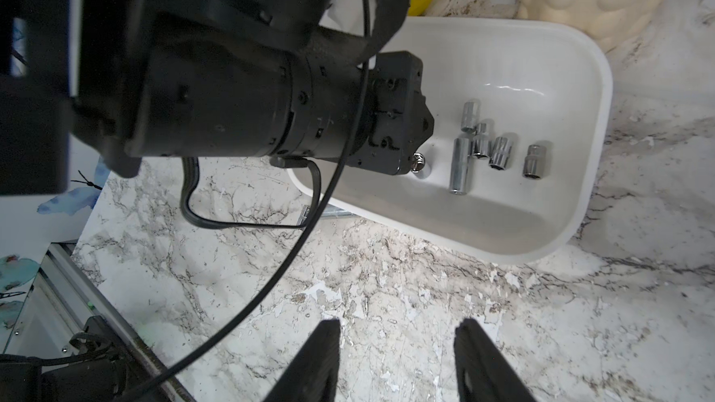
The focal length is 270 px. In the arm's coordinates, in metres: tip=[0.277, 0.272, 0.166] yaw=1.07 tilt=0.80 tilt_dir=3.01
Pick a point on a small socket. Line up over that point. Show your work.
Small socket: at (537, 151)
Where the gripper would land: (452, 294)
Offset right in the picture ≈ 0.077 m
Offset up in the picture ≈ 0.108 m
Picture right, in the arm's axes = (cos(yaw), sin(yaw)) = (cos(1.07), sin(1.07)) = (0.480, 0.877)
Picture up, in the arm's axes = (-sin(yaw), cos(yaw)) = (-0.877, 0.480)
Move = offset right × picture right + offset up × picture up = 0.077 × (0.480, 0.877) + 0.108 × (-0.877, 0.480) = (-0.058, 0.119) m
Target = tip + move = (0.277, 0.272) + (-0.058, 0.119) = (0.219, 0.391) m
Length of the move = √((-0.058)² + 0.119²) = 0.132 m
Lined up to begin with (within 0.02 m)? 0.132 ≥ 0.02, so no
